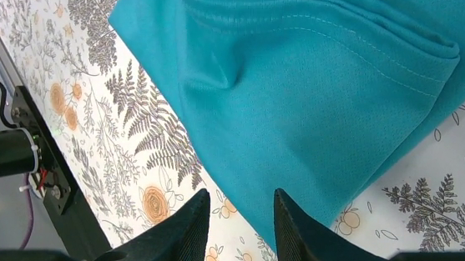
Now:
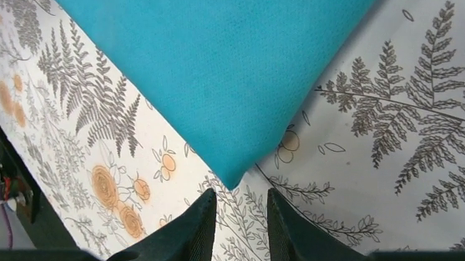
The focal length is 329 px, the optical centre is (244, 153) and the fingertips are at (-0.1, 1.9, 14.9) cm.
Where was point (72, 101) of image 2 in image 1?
[137, 125]
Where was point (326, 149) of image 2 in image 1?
[381, 234]
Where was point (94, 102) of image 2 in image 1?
[162, 134]
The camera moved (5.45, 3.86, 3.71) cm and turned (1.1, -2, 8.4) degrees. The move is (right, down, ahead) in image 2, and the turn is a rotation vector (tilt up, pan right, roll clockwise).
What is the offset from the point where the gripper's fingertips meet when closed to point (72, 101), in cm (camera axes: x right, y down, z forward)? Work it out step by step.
In image 1: (137, 125)
Lens distortion: small
Corrected for the turn = (137, 125) rotated by (-1.1, 2, -8.4) degrees = (147, 146)
Parallax in x = 147 - 72 = 75 px
Pixels from centre = 147 - 244 = -97 px
Depth = (focal length * move right - pixels from centre * move ahead) / parallax = (329 * 5.45 - (-97) * 3.71) / 75 = (1793.05 - (-359.87)) / 75 = 2152.92 / 75 = 28.7 cm
Right of the camera = (x - centre x) * depth / focal length = (72 - 244) * 28.7 / 329 = -15.0 cm
Down from the camera = (y - centre y) * depth / focal length = (101 - 153) * 28.7 / 329 = -4.5 cm
From the fingertips = (right, down, depth) - fingertips = (-15.0, -4.5, 28.7) - (-0.1, 1.9, 14.9) = (-14.9, -6.4, 13.8) cm
If I closed now, would that point be between the fingertips? no
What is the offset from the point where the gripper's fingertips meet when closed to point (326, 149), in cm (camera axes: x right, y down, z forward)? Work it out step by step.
In image 1: (381, 234)
Lens distortion: small
Corrected for the turn = (381, 234) rotated by (-1.1, 2, -8.4) degrees = (406, 220)
Parallax in x = 406 - 326 = 80 px
Pixels from centre = 406 - 244 = 162 px
Depth = (focal length * move right - pixels from centre * move ahead) / parallax = (329 * 5.45 - 162 * 3.71) / 80 = (1793.05 - 601.02) / 80 = 1192.03 / 80 = 14.9 cm
Right of the camera = (x - centre x) * depth / focal length = (326 - 244) * 14.9 / 329 = 3.7 cm
Down from the camera = (y - centre y) * depth / focal length = (149 - 153) * 14.9 / 329 = -0.2 cm
From the fingertips = (right, down, depth) - fingertips = (3.7, -0.2, 14.9) - (-0.1, 1.9, 14.9) = (3.8, -2.1, 0.0) cm
If I closed now, would that point be between the fingertips? no
